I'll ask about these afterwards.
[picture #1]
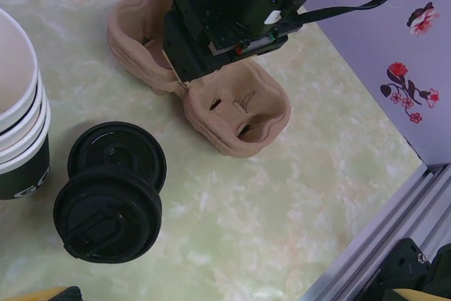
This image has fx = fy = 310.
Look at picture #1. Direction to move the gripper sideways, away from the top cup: right.
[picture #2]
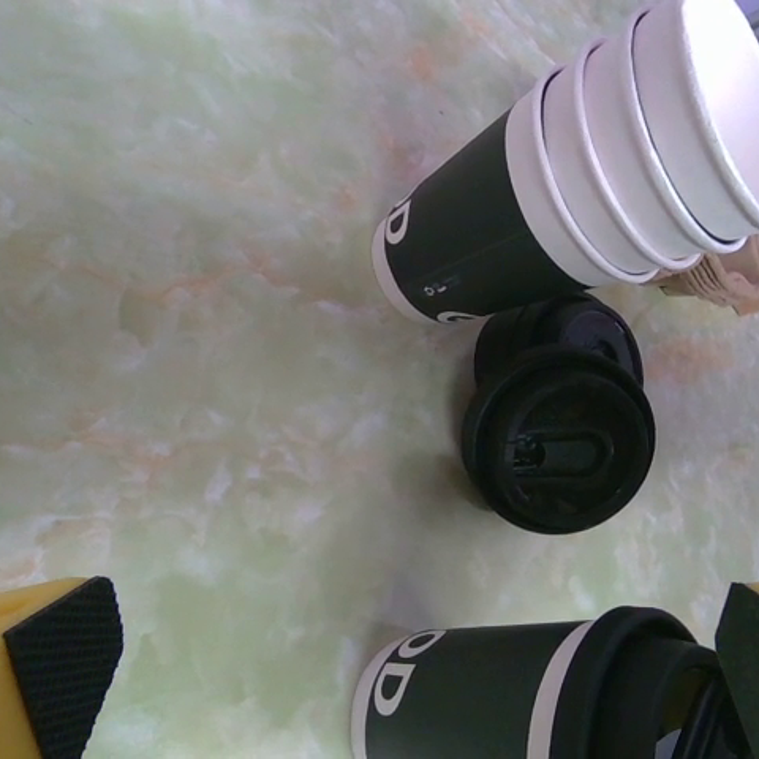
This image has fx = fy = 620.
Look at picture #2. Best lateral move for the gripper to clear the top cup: left.
